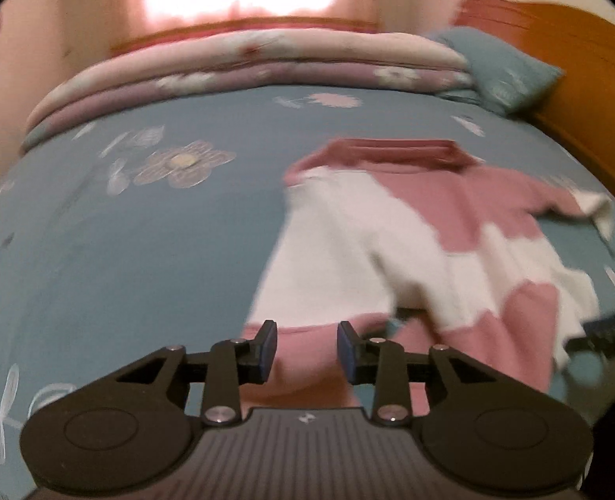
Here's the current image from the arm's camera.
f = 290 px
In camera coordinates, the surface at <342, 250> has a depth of 29.5 cm.
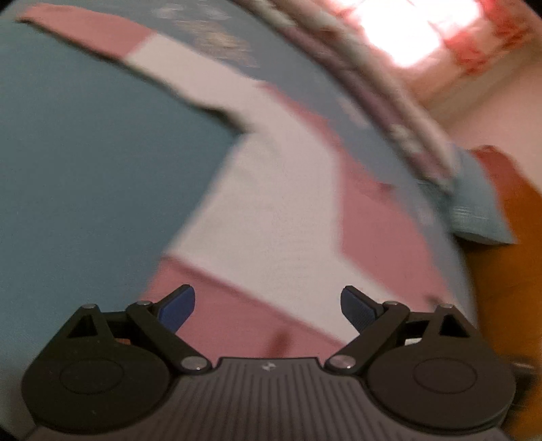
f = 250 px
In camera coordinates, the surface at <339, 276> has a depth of 26.0 cm.
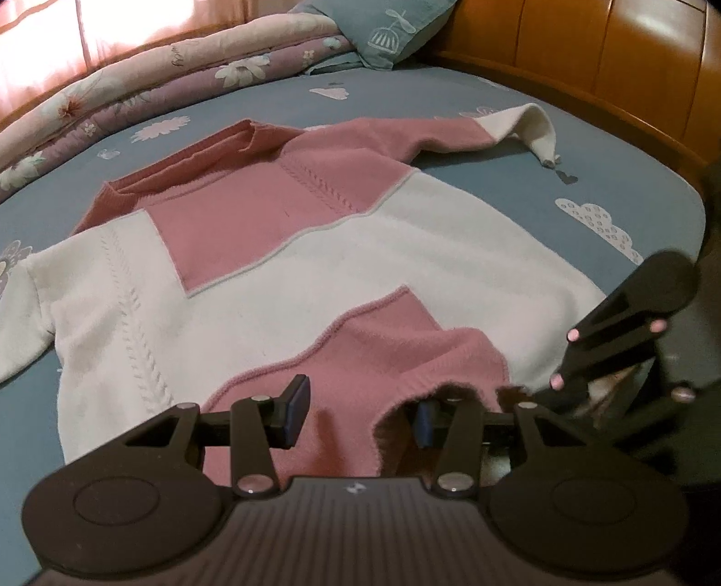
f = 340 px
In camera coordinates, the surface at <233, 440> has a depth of 7.6 cm.
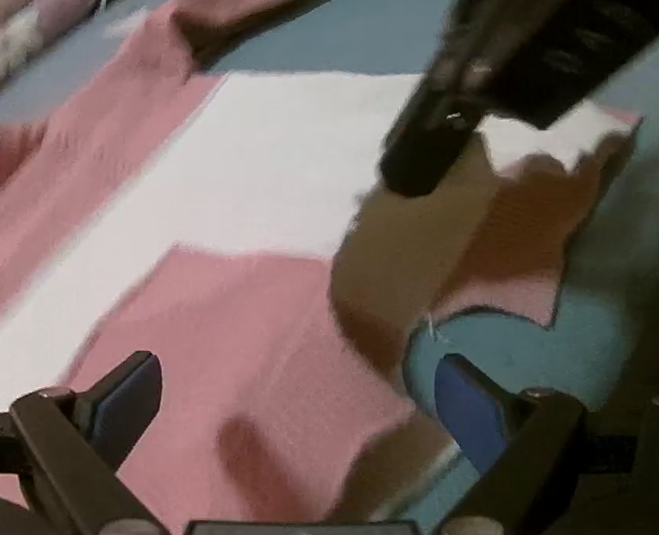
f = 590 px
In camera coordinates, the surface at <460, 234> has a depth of 20.6 cm.
